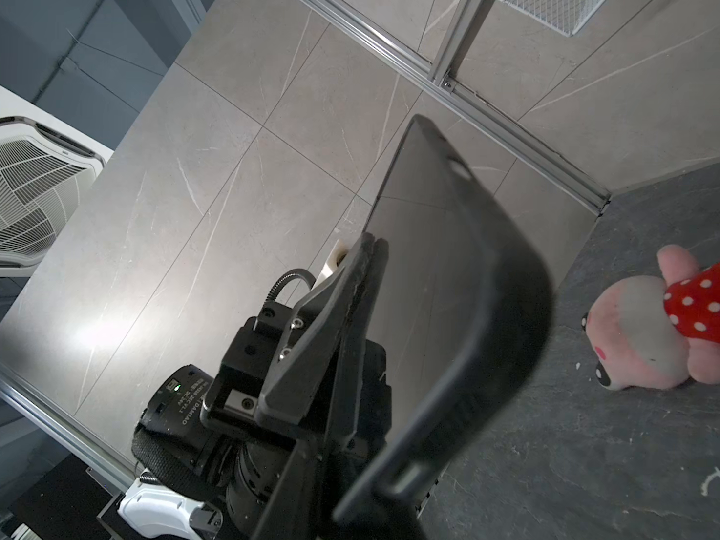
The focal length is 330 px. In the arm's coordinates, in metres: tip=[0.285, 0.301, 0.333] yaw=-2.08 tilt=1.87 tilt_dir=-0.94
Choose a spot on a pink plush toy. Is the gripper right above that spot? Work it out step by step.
Pink plush toy: at (703, 309)
Going straight down, the gripper lands: below the picture
Offset right in the picture ≈ 0.218 m
Offset up in the picture ≈ 0.206 m
Picture right, in the arm's axes = (cos(yaw), sin(yaw)) = (cos(-2.08), sin(-2.08)) = (-0.487, -0.873)
Picture up, in the arm's axes = (-sin(yaw), cos(yaw)) = (0.873, -0.487)
Move = offset right × picture right + offset up × picture up = 0.218 × (-0.487, -0.873) + 0.206 × (0.873, -0.487) = (0.074, -0.291) m
New position = tip + move = (0.285, 0.301) + (0.074, -0.291) = (0.359, 0.010) m
Distance to move = √(0.074² + (-0.291)²) = 0.300 m
Lined up (within 0.02 m)? 0.300 ≥ 0.02, so no
